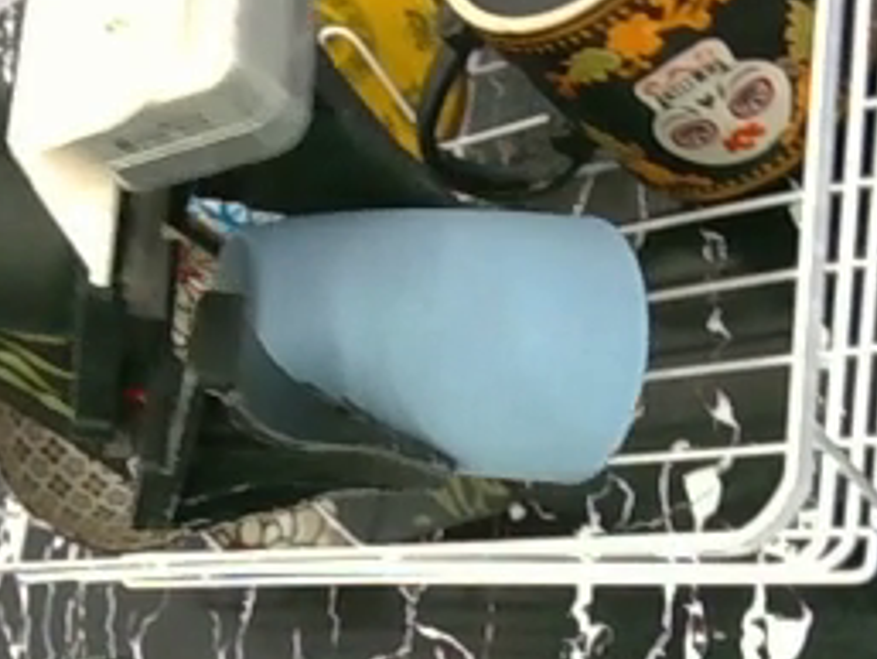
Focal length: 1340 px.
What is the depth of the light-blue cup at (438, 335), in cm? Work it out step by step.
Real size ~ 6.3 cm
Endpoints: (438, 209), (438, 449)
Size in pixels = 449 - 209 = 240 px
Distance from the camera = focal length * real size / size in pixels = 1340 * 6.3 / 240 = 35.2 cm
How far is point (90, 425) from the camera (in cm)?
32.9
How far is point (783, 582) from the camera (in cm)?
41.8
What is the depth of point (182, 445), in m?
0.302
